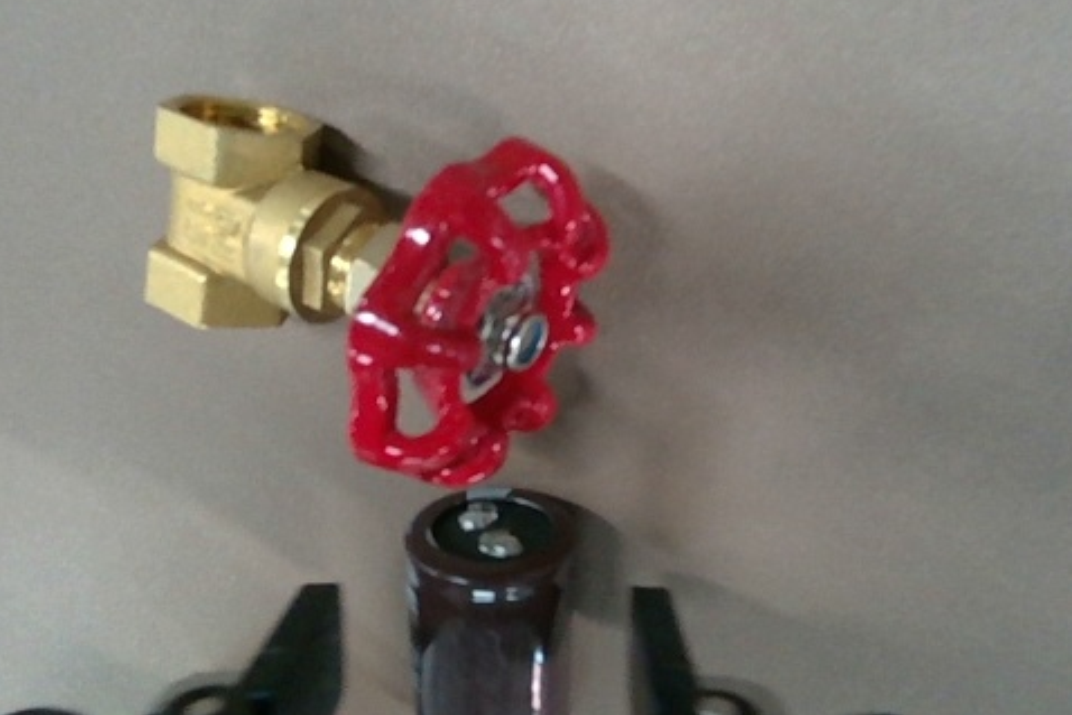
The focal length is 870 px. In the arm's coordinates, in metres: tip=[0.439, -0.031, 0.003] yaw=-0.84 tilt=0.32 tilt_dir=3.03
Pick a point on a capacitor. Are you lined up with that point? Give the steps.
Capacitor: pixel (483, 684)
Spot straight below the gripper: (481, 660)
Gap right in the image ≈ 0.005 m
Gap up in the image ≈ 0.009 m (measured parallel to the ground, though from here the point appears below the landing spot)
Image right, in the arm's axes = (cos(yaw), sin(yaw)) = (cos(-0.84), sin(-0.84)) = (0.667, -0.745)
Image up, in the arm's axes = (-sin(yaw), cos(yaw)) = (0.745, 0.667)
Move = gap right · image right + gap up · image up = 0.005 · (0.667, -0.745) + 0.009 · (0.745, 0.667) = (0.010, 0.002) m
Goal = tip + move = (0.439, -0.031) + (0.010, 0.002) = (0.449, -0.029) m
Distance to move = √(0.010² + 0.002²) = 0.010 m
Lined up (within 0.02 m)? 0.010 < 0.02, so yes
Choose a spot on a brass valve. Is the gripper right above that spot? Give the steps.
Brass valve: pixel (382, 290)
Spot straight below the gripper: (481, 660)
Gap right in the image ≈ 0.002 m
Gap up in the image ≈ 0.082 m
Image right, in the arm's axes = (cos(yaw), sin(yaw)) = (cos(-0.84), sin(-0.84)) = (0.667, -0.745)
Image up, in the arm's axes = (-sin(yaw), cos(yaw)) = (0.745, 0.667)
Move = gap right · image right + gap up · image up = 0.002 · (0.667, -0.745) + 0.082 · (0.745, 0.667) = (0.062, 0.053) m
Goal = tip + move = (0.439, -0.031) + (0.062, 0.053) = (0.501, 0.022) m
Distance to move = √(0.062² + 0.053²) = 0.082 m
Lined up (within 0.02 m)? 0.082 ≥ 0.02, so no
